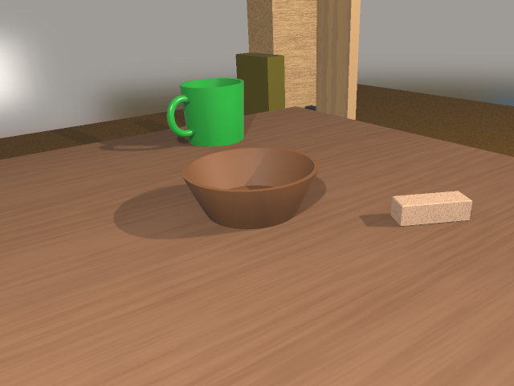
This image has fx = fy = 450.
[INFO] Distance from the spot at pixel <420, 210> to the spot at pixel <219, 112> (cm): 32
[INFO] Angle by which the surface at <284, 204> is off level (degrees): 65
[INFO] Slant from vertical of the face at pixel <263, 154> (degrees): 21
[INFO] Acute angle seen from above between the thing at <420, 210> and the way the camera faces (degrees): 85
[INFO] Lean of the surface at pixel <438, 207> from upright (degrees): 2
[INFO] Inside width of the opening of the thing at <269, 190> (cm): 12
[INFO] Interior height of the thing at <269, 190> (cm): 4
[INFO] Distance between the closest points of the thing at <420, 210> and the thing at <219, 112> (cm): 29
